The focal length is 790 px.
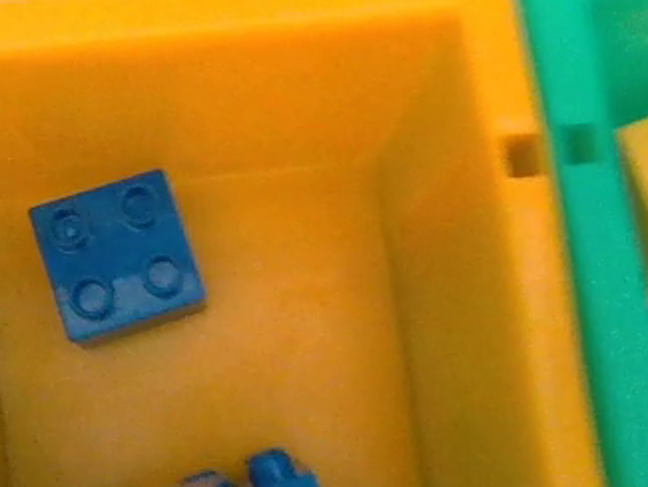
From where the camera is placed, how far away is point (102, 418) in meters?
0.182

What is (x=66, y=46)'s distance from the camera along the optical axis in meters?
0.122

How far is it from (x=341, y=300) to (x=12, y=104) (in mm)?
92

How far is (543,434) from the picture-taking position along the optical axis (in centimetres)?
12.1

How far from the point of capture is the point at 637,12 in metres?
0.142

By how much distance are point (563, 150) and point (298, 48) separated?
4.7cm

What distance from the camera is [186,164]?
0.599 ft

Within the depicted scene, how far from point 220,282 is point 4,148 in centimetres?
6.1

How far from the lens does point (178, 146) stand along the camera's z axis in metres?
0.171

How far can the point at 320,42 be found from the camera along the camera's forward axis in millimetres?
133

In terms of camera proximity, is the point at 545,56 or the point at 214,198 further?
the point at 214,198

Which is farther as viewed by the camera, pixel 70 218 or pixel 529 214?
pixel 70 218

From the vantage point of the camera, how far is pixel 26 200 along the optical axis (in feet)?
0.609

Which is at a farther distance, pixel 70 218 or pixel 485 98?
pixel 70 218

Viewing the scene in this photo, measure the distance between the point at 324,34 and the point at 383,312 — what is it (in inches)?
3.32

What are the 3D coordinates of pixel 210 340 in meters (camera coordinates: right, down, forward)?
(-0.028, 0.024, 0.189)

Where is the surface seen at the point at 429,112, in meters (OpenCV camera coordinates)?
(0.020, -0.025, 0.153)

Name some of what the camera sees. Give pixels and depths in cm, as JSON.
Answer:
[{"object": "green container", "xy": [625, 370], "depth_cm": 12.2}, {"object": "yellow-orange container", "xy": [453, 136], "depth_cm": 14.3}]
